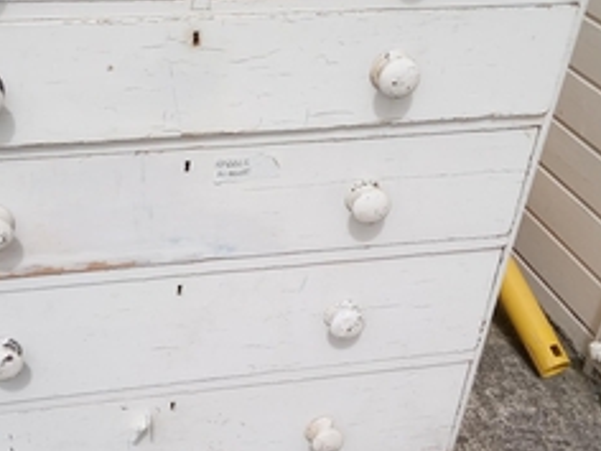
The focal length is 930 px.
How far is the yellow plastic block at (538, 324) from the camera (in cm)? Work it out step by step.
Opposite edges: (507, 264), (565, 369)
Physical span ≈ 32.7 cm
Span in the image = √((565 − 507)² + (369 − 264)²) = 120 px
Distance = focal length × physical span / span in the image = 930 × 32.7 / 120 = 253.4 cm
